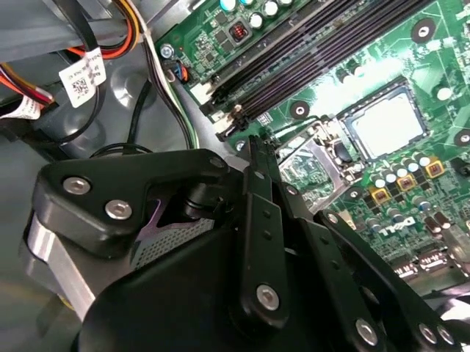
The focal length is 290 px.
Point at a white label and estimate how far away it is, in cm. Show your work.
Location: (93, 56)
Opposite edges: (91, 51), (102, 82)
Apparent span = √((102 − 91)² + (82 − 51)²) = 33 px
True span ≈ 1.2 cm
Distance from the camera = focal length × true span / apparent span = 290 × 1.2 / 33 = 10.5 cm
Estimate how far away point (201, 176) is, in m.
0.10
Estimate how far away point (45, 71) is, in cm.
14.9
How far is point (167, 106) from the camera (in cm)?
18.3
